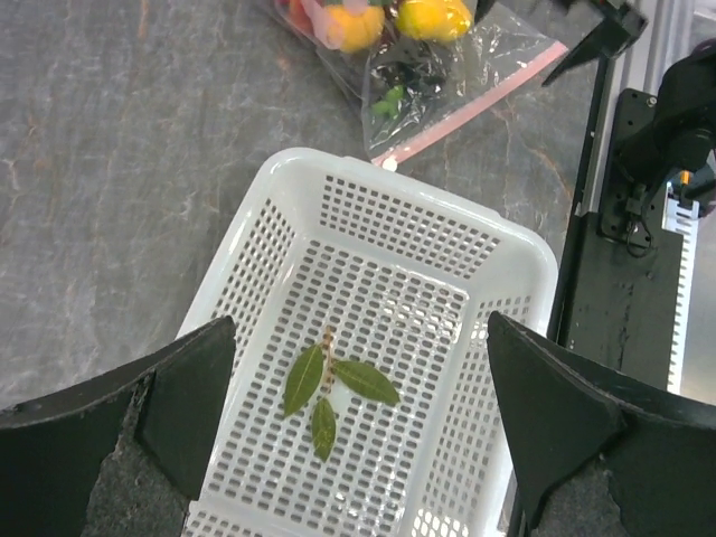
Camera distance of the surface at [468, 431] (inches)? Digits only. 14.6
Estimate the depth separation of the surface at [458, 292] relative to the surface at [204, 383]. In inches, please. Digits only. 13.2
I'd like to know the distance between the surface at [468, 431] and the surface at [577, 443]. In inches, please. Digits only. 12.1
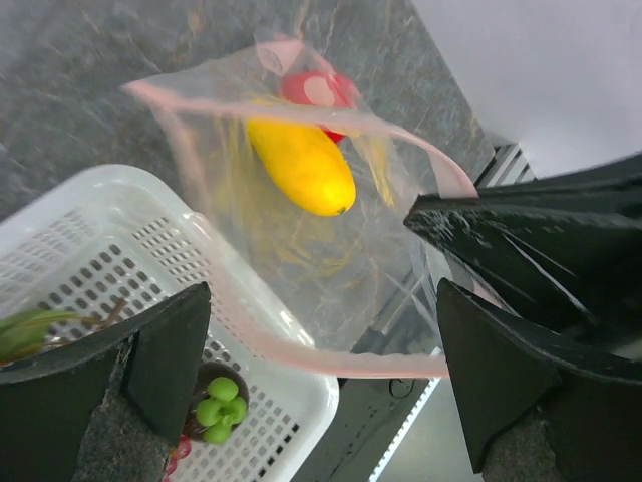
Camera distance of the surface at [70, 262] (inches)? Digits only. 12.3
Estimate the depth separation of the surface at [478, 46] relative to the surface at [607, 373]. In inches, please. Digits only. 18.6
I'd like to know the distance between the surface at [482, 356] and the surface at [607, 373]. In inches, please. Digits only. 1.6
